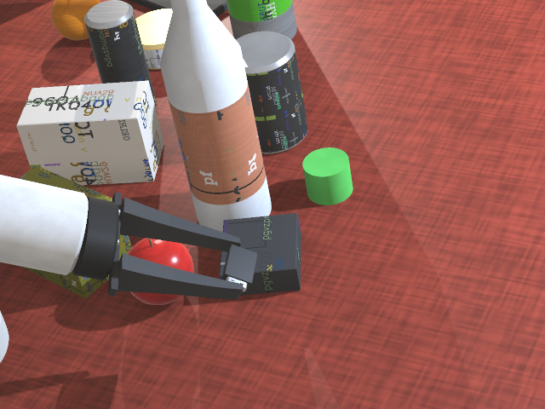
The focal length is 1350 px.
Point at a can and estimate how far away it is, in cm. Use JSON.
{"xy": [117, 43], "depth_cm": 142.3}
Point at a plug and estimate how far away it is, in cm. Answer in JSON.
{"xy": [239, 266], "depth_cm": 112.8}
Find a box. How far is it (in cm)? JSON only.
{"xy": [272, 250], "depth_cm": 125.5}
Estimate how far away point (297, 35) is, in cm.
158.5
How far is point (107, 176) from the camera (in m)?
1.412
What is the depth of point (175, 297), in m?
1.242
